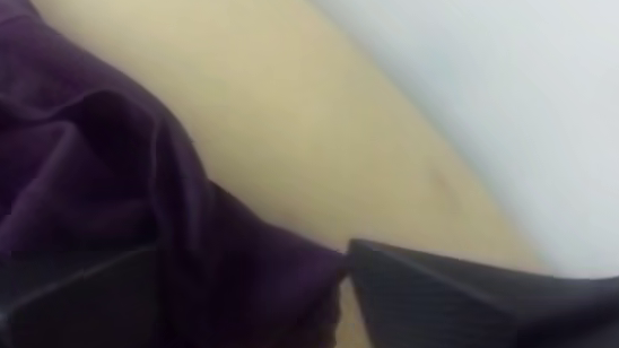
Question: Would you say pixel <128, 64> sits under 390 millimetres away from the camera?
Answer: Yes.

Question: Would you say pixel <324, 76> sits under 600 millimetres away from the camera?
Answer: Yes.

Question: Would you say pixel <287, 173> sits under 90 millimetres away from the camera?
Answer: No.

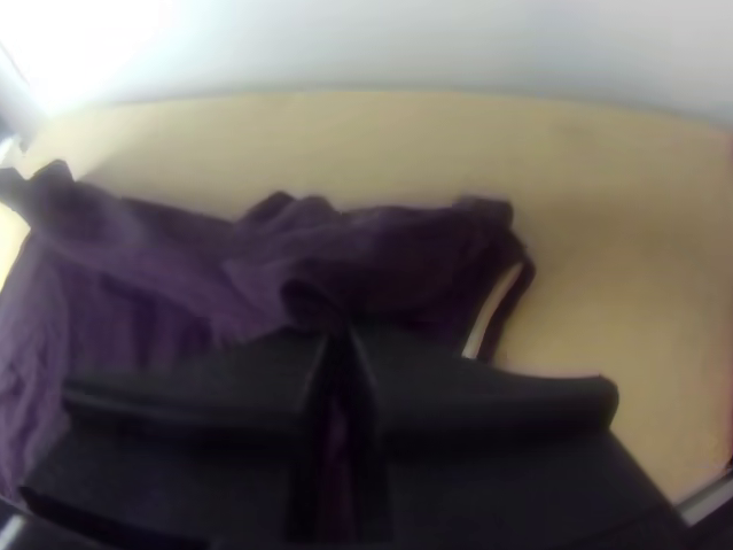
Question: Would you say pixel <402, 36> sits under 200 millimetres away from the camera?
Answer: No.

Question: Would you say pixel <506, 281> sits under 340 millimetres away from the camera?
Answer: Yes.

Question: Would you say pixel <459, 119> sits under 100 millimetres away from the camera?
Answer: No.

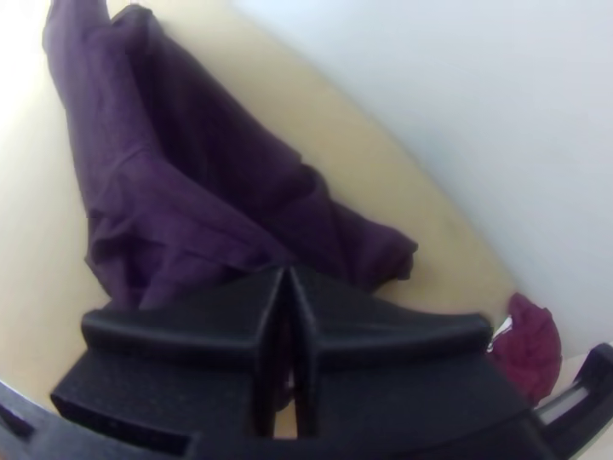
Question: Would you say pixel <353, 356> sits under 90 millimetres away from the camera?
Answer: Yes.

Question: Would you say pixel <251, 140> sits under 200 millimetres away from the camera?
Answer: No.

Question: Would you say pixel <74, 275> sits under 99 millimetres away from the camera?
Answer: No.

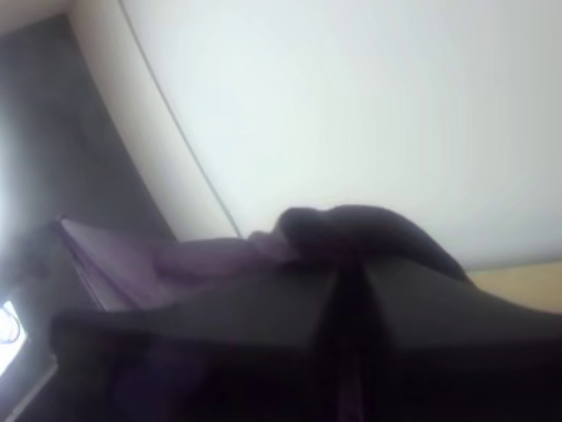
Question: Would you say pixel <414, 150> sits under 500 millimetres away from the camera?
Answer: No.

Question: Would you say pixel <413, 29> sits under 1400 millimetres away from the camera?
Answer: Yes.

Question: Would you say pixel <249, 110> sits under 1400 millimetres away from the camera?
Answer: Yes.

